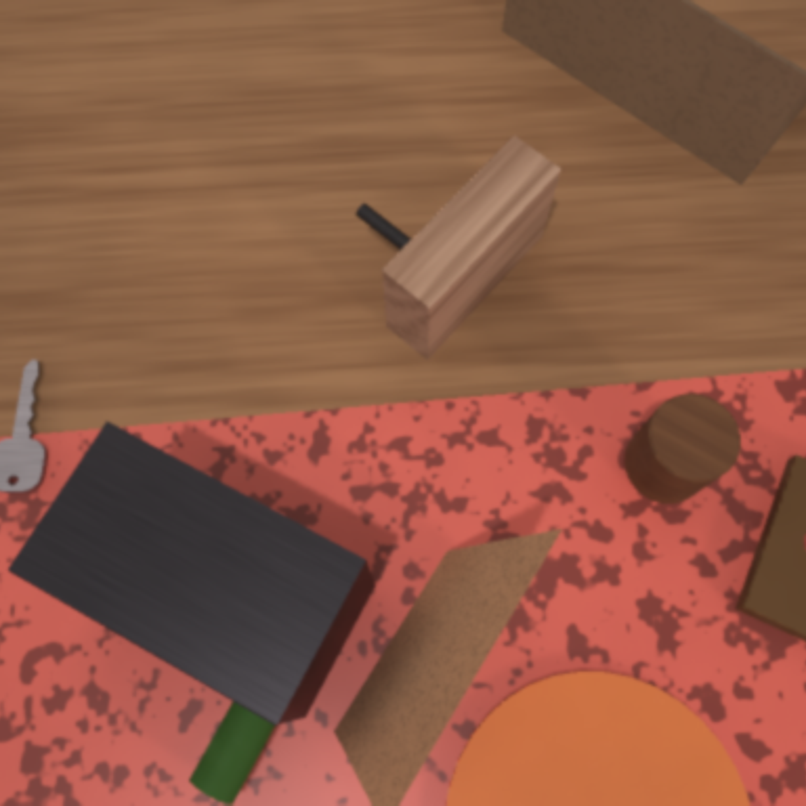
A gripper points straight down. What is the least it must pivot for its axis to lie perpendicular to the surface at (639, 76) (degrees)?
90
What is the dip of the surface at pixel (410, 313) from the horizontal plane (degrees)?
90
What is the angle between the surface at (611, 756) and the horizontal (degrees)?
0
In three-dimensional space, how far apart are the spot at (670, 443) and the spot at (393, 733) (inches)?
5
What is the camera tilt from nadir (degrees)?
18
